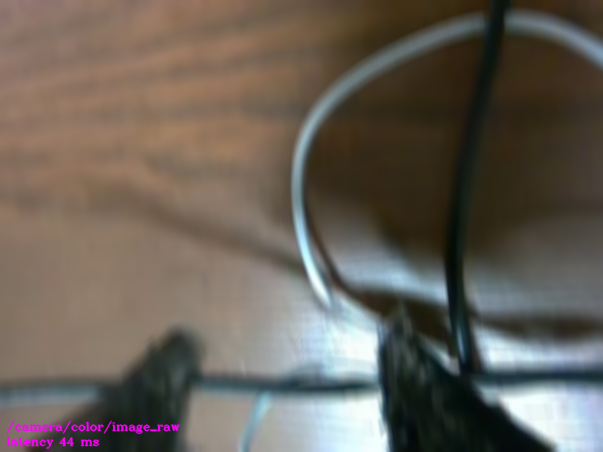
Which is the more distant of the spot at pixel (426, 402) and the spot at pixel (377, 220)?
the spot at pixel (377, 220)
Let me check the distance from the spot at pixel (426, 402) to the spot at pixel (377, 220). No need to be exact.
6 cm
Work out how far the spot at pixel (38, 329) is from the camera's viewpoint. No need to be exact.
19 cm
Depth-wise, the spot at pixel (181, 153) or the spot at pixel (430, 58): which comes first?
the spot at pixel (430, 58)
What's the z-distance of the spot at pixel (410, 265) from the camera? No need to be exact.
12 cm
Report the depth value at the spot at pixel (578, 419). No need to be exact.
12 cm
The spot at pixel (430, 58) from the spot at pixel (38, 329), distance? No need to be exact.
21 cm
